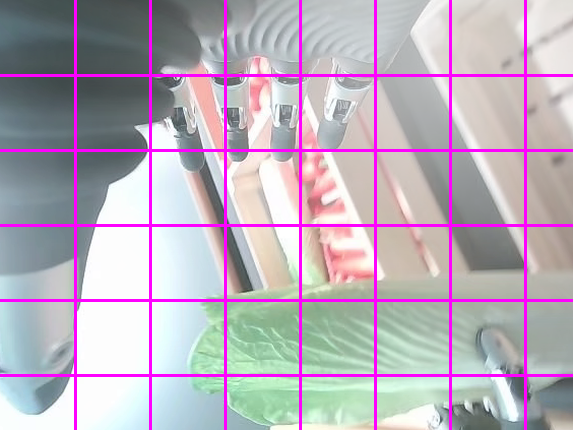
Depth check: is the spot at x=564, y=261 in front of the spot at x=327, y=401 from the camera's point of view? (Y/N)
N
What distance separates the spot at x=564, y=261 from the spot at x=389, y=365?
Roughly 37.5cm
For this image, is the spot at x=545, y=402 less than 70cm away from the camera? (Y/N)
Y
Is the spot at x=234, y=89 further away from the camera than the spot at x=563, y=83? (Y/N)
N
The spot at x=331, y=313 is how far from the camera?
Roughly 20.2cm
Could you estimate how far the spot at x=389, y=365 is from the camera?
Roughly 20.0cm
